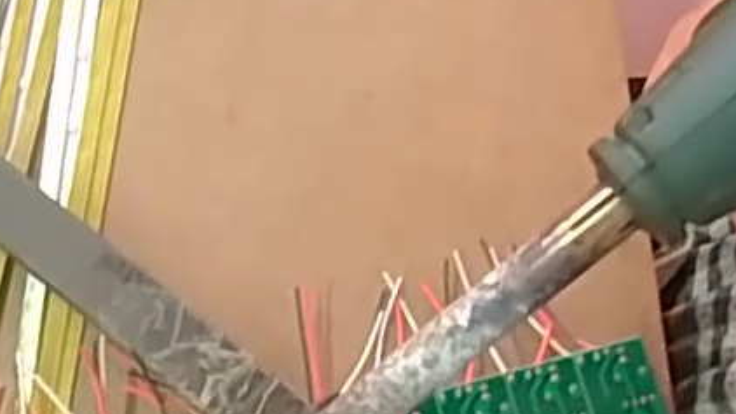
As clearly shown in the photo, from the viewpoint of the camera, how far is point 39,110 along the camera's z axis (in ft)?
1.06

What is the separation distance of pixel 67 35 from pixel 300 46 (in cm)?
7.6

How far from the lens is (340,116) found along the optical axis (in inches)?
12.95

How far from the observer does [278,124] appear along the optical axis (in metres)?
0.33

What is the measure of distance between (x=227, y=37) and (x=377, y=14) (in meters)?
0.05

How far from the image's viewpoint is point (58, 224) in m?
0.29

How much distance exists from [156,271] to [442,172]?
0.10 metres

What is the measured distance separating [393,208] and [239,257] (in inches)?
1.97

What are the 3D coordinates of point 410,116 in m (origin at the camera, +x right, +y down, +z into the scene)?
(0.014, -0.029, 0.332)

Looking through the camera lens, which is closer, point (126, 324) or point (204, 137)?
point (126, 324)

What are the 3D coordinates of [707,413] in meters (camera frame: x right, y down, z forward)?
(0.103, 0.063, 0.312)

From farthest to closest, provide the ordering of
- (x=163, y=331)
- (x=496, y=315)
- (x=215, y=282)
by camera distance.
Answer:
(x=215, y=282), (x=163, y=331), (x=496, y=315)

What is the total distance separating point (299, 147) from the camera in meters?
0.33

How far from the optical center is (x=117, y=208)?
31.4cm

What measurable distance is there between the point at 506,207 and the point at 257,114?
0.09m

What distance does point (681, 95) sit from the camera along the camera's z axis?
0.697 ft

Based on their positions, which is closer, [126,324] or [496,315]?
[496,315]

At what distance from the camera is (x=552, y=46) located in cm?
34.5

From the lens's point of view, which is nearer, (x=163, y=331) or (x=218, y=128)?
(x=163, y=331)

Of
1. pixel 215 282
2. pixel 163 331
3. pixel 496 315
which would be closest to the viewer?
pixel 496 315

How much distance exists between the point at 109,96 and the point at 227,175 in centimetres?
4.6

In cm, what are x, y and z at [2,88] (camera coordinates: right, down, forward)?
(-11.7, -3.8, 32.6)

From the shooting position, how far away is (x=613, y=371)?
11.53 inches
